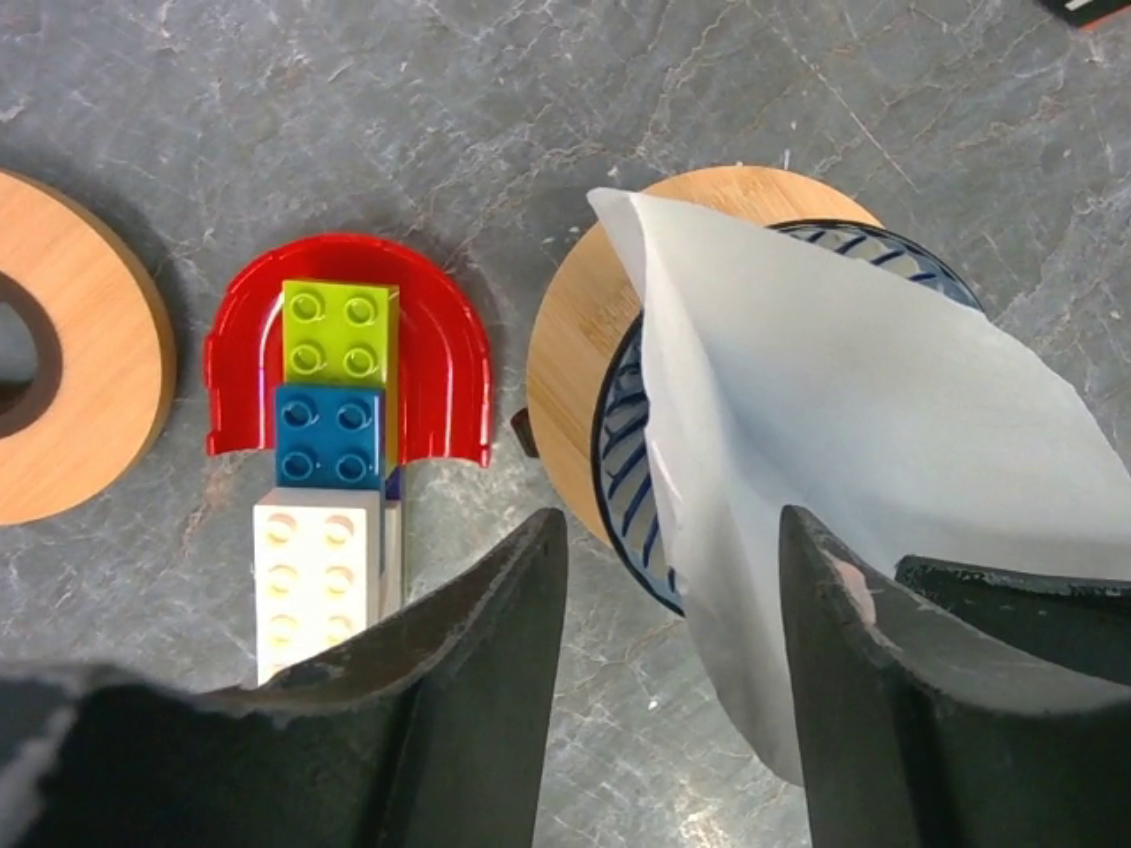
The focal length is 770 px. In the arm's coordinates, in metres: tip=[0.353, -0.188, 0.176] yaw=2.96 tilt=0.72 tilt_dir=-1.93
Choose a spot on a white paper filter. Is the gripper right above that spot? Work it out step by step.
White paper filter: pixel (852, 405)
Spot straight below the gripper: (670, 521)
Offset right in the image ≈ 0.042 m
Offset up in the image ≈ 0.020 m
Image right, in the arm's axes = (cos(yaw), sin(yaw)) = (cos(2.96), sin(2.96)) = (-0.984, 0.181)
Image up, in the arm's axes = (-sin(yaw), cos(yaw)) = (-0.181, -0.984)
Move = offset right × image right + offset up × image up = 0.042 × (-0.984, 0.181) + 0.020 × (-0.181, -0.984) = (-0.045, -0.012) m
New position = tip + move = (0.353, -0.188) + (-0.045, -0.012) = (0.308, -0.200) m
Length of the move = √((-0.045)² + (-0.012)²) = 0.047 m
Lined up (within 0.02 m)? 0.047 ≥ 0.02, so no
